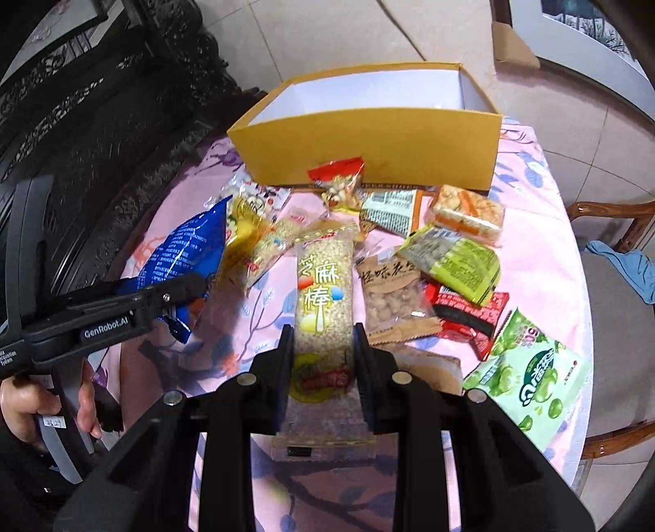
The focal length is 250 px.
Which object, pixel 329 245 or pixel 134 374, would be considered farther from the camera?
pixel 134 374

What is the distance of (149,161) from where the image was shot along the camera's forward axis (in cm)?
40.0

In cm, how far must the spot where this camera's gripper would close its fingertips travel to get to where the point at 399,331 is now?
8.4

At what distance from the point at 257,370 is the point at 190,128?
61.1 centimetres

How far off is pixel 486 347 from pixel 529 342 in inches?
1.69

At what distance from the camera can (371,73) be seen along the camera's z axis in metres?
0.33

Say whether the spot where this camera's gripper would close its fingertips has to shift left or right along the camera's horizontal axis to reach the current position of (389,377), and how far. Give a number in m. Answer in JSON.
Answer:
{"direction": "right", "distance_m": 0.021}

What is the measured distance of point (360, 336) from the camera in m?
0.11

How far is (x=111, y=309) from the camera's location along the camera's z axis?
3.45 inches

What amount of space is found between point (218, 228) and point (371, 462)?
0.22m

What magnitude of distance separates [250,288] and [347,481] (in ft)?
0.73

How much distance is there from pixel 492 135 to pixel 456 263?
0.448 feet

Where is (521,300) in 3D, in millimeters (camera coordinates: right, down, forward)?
(188, 31, 185)

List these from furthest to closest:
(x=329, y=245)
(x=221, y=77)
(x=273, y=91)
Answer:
(x=221, y=77) → (x=273, y=91) → (x=329, y=245)

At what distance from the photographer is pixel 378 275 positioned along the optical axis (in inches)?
8.62

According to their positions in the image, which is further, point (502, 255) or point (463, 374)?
point (502, 255)

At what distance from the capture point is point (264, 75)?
1.491 feet

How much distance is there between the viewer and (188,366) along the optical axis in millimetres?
244

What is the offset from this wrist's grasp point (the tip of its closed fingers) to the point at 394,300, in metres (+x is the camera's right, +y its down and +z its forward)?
(0.058, -0.010, 0.075)

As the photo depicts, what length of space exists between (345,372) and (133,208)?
0.48m

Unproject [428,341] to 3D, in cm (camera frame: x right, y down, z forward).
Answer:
(8.9, 6.3, 19.7)

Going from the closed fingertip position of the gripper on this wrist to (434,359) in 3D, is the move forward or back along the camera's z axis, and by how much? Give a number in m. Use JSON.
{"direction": "forward", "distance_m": 0.032}

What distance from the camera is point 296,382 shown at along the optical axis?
10.1 centimetres

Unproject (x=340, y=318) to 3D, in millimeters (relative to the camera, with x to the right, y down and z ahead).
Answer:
(7, 23, 115)

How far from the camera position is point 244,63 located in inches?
16.83

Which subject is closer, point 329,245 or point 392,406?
point 392,406

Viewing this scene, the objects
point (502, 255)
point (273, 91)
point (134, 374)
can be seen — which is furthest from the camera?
point (273, 91)
